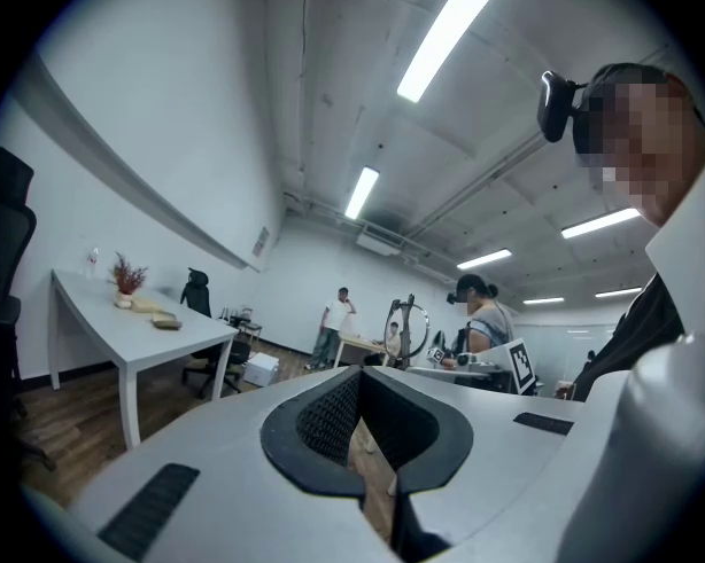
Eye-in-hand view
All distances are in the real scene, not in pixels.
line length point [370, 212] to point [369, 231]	44.4 cm
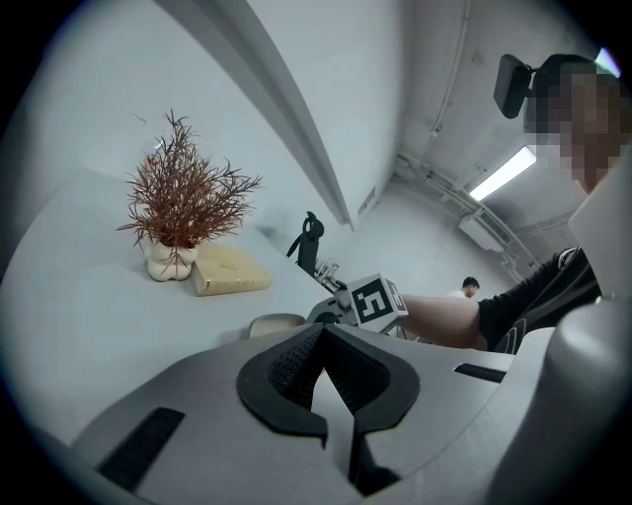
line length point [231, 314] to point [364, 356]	30.2 cm
